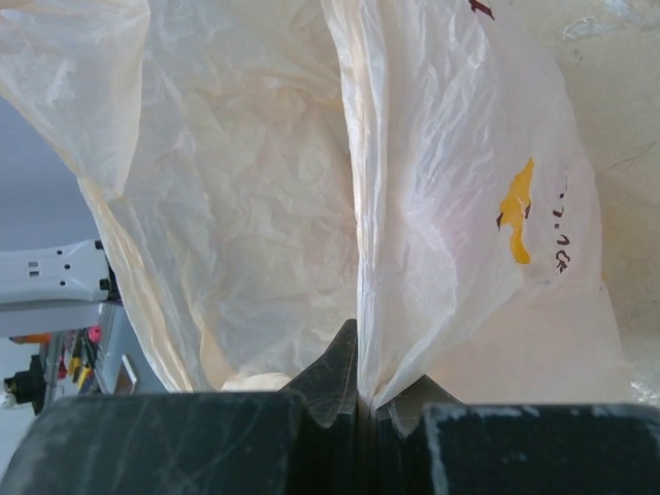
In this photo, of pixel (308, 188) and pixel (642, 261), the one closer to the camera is pixel (642, 261).
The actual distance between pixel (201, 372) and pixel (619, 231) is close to 277 mm.
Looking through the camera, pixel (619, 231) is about 269 mm away.
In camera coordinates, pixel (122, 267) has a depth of 287 mm.
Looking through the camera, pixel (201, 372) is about 281 mm away.
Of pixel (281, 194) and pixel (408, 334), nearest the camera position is pixel (408, 334).
